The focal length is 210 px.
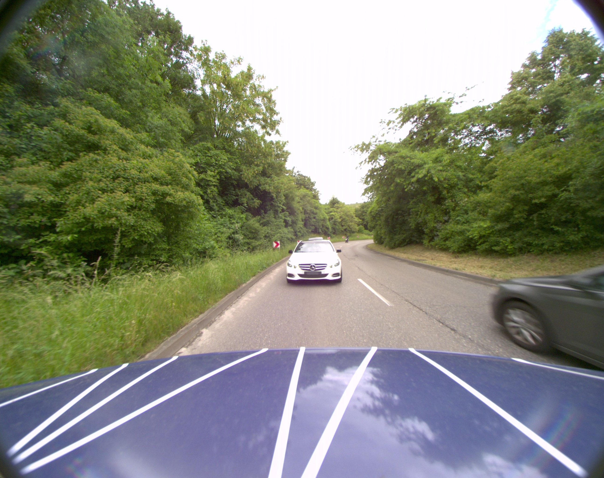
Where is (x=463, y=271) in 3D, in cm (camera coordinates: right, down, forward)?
(629, 119, 834)

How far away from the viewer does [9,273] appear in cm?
398

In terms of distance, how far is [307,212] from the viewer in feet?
124

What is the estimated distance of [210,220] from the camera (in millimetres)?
11653

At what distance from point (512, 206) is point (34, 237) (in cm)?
1292

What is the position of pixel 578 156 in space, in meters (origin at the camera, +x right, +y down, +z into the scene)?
(8.33, -2.55, 6.42)

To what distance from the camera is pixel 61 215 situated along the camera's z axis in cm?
486

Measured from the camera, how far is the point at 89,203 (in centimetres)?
421

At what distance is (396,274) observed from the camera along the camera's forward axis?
909 cm

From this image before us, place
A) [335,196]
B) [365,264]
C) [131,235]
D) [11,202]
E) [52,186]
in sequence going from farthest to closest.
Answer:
1. [335,196]
2. [365,264]
3. [131,235]
4. [52,186]
5. [11,202]

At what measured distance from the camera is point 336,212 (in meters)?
53.6

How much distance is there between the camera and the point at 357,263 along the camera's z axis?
12912 millimetres

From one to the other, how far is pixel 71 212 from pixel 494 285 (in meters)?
10.5

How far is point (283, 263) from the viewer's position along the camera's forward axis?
13214mm

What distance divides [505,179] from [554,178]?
5.53ft

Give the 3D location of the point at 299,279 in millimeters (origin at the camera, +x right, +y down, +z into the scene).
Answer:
(-117, 1149, 6514)

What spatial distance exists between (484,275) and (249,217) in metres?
14.0

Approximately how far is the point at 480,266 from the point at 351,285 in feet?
20.1

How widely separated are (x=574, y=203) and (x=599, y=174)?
895mm

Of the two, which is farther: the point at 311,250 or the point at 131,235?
the point at 311,250

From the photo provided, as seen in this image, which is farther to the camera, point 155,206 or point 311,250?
point 311,250

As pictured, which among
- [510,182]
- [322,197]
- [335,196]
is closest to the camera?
[510,182]
